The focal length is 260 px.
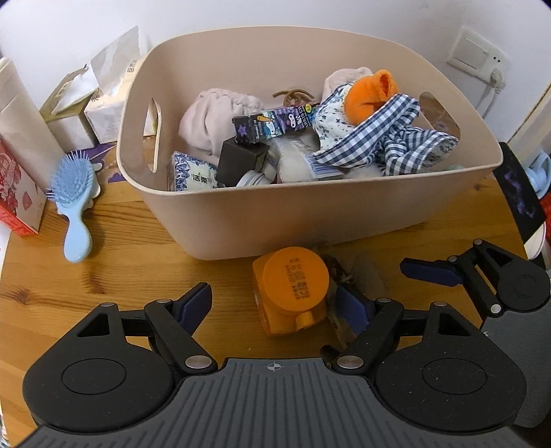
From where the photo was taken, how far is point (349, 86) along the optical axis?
21.3 centimetres

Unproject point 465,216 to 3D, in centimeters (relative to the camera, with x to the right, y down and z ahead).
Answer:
(24.8, -1.5, 26.7)

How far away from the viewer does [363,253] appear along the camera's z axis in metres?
0.23

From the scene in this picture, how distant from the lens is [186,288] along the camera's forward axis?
0.688 ft

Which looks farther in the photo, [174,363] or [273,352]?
[273,352]

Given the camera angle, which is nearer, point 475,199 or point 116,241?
point 116,241

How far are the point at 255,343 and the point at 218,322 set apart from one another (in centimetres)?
3.5

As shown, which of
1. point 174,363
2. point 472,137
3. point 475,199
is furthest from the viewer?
point 475,199

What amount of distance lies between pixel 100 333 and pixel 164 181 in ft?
0.50

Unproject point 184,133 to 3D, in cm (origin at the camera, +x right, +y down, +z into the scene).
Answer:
(-8.6, -9.2, 22.7)

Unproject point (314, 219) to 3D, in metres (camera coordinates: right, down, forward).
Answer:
(0.025, -0.005, 0.157)

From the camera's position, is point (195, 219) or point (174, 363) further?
point (195, 219)

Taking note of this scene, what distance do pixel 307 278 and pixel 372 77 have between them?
144 millimetres

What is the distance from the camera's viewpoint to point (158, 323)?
7.9cm

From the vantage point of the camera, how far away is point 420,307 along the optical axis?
212 mm

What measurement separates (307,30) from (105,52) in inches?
8.91

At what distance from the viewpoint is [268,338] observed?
19.6 cm

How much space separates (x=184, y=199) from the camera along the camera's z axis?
0.11 m

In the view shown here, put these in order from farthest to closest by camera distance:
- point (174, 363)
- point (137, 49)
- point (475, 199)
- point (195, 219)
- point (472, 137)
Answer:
1. point (475, 199)
2. point (137, 49)
3. point (472, 137)
4. point (195, 219)
5. point (174, 363)

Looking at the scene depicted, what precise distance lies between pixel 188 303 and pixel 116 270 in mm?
156

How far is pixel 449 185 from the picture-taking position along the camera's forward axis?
0.15m

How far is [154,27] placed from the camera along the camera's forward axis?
0.794 ft

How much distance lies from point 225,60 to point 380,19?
0.810ft
